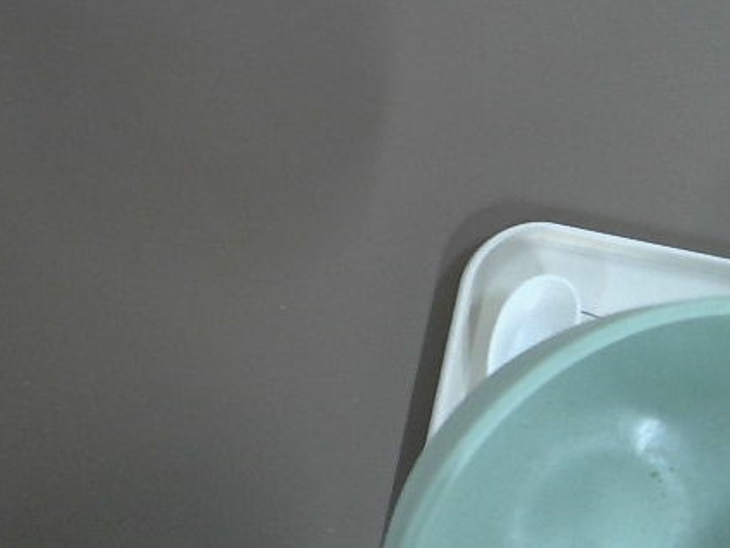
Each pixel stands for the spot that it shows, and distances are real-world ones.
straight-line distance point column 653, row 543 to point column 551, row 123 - 0.199 m
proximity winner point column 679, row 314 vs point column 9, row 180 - point column 679, row 314
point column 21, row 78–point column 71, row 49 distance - 0.023 m
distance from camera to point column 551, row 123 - 0.356 m
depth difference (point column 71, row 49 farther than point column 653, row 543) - 0.102 m
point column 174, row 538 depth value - 0.344 m
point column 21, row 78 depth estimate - 0.309 m
